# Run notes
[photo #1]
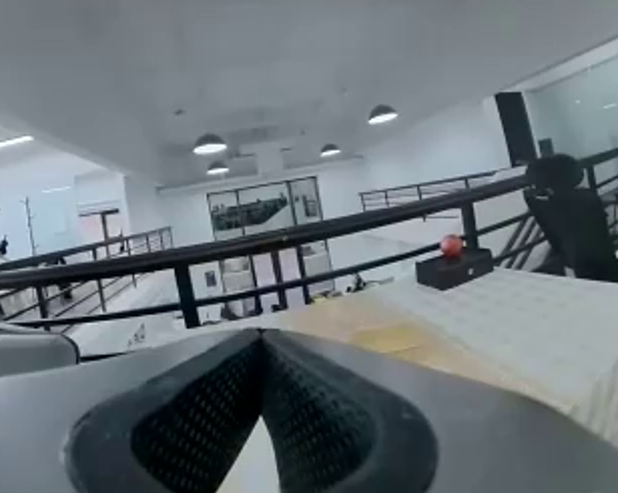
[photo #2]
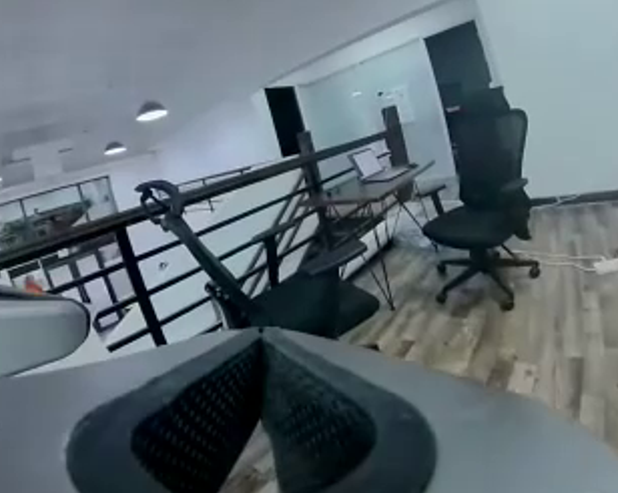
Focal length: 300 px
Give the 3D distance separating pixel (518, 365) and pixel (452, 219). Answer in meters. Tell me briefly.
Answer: About 0.90 metres apart.
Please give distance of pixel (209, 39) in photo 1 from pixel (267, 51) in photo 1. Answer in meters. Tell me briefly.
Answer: About 0.91 metres.
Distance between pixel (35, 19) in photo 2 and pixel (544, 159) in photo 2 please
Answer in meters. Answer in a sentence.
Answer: They're about 5.65 metres apart.
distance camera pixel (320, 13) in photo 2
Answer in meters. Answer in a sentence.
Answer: I'd estimate 2.96 metres.
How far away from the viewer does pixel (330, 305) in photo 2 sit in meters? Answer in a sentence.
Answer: I'd say 1.04 metres.
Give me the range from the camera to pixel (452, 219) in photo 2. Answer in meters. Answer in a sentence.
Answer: That's 1.78 metres.
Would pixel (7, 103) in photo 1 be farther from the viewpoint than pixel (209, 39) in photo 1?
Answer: No.
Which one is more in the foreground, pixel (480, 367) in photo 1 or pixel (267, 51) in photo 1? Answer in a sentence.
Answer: That would be pixel (480, 367) in photo 1.
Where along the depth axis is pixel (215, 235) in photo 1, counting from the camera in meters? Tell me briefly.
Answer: Estimated at 7.35 metres.
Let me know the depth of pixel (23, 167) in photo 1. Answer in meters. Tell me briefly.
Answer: Roughly 3.99 metres.
